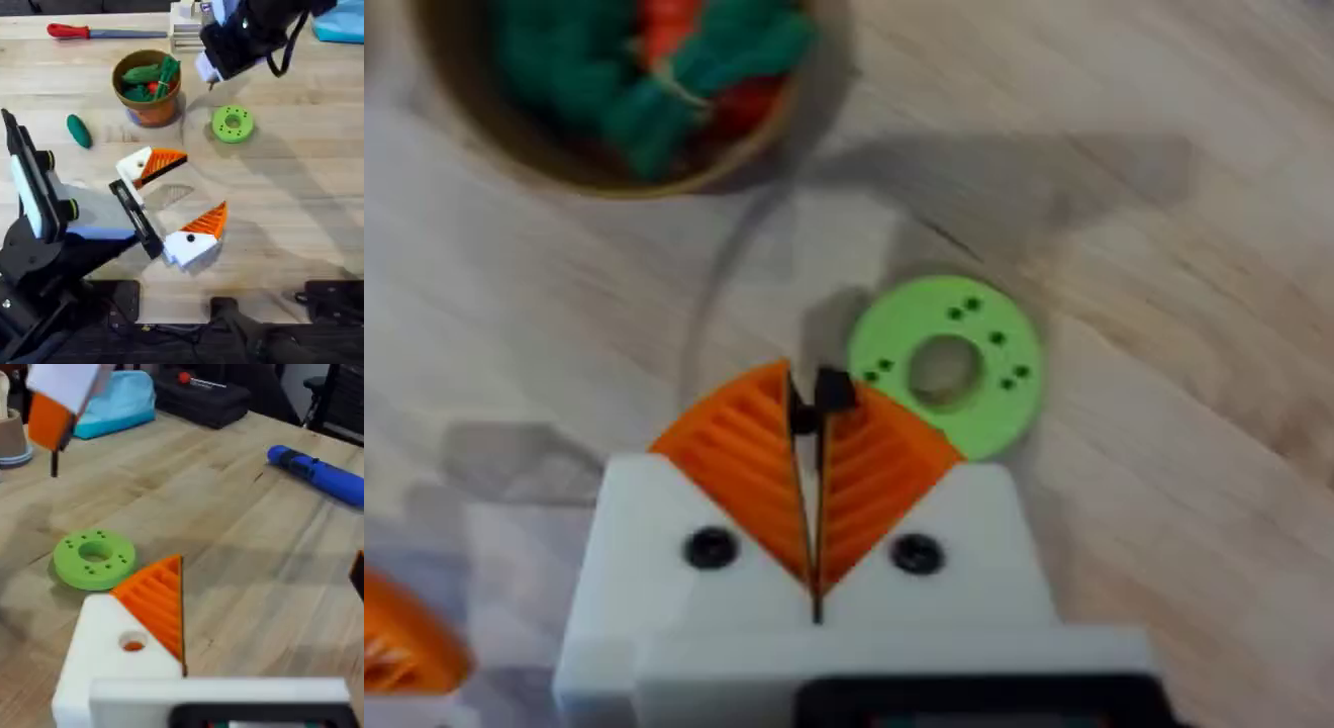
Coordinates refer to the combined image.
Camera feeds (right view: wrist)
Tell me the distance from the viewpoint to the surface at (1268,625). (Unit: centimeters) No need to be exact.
39 centimeters.
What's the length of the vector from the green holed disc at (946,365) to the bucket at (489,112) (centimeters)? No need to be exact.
22 centimeters.
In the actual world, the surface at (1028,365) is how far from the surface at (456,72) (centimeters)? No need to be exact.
26 centimeters.
